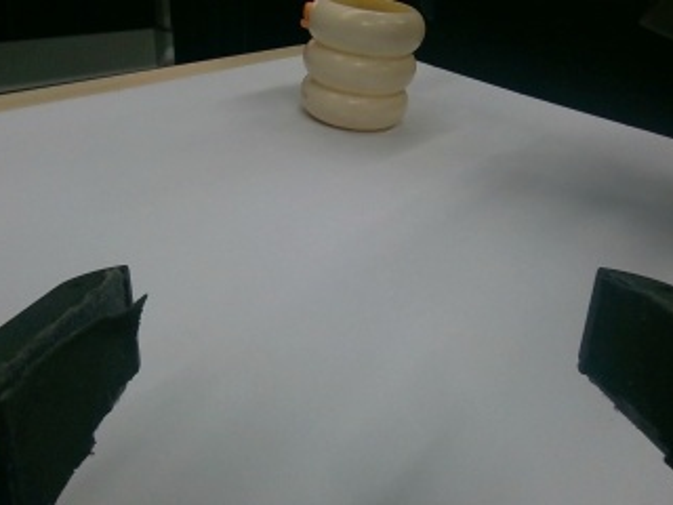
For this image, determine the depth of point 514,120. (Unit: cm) 49.1
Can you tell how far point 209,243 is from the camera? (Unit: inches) 10.3
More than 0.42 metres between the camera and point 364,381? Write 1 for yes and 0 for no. 0
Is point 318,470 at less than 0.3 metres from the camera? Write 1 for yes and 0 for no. 1
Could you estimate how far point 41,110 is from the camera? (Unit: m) 0.365
